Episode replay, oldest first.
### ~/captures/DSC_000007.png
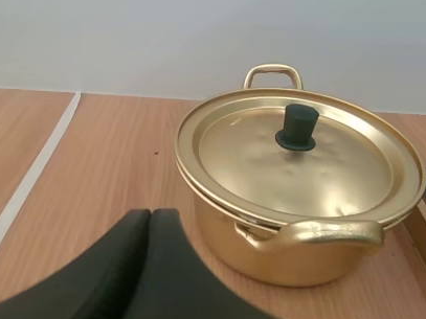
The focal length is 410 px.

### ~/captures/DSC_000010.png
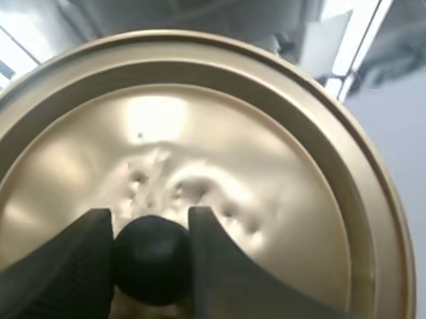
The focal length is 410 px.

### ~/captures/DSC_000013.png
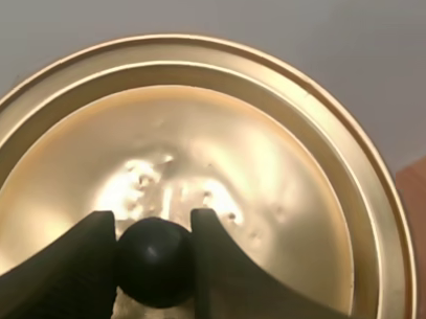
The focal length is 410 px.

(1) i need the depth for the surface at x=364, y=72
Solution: 336 mm
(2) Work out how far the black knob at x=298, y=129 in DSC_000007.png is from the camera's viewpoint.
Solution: 277 mm
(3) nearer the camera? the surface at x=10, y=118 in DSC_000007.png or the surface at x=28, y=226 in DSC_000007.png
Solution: the surface at x=28, y=226 in DSC_000007.png
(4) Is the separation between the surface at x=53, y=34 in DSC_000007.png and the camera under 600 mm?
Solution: yep
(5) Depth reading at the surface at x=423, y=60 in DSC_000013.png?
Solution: 352 mm
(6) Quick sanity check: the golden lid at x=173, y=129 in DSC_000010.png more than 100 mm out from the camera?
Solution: yep
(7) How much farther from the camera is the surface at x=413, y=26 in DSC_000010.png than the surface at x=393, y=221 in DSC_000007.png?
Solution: 2759 mm
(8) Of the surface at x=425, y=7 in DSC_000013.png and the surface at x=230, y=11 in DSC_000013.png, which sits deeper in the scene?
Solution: the surface at x=425, y=7 in DSC_000013.png
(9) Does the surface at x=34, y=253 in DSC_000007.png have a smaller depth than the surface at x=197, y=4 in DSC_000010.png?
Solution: yep
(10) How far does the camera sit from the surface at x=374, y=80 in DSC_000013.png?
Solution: 346 mm
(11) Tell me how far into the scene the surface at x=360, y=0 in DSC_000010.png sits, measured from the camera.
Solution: 2009 mm
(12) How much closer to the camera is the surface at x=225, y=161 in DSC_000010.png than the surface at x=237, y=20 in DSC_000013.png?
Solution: 101 mm
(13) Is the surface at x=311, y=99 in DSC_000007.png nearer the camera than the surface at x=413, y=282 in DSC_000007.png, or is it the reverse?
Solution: the surface at x=413, y=282 in DSC_000007.png
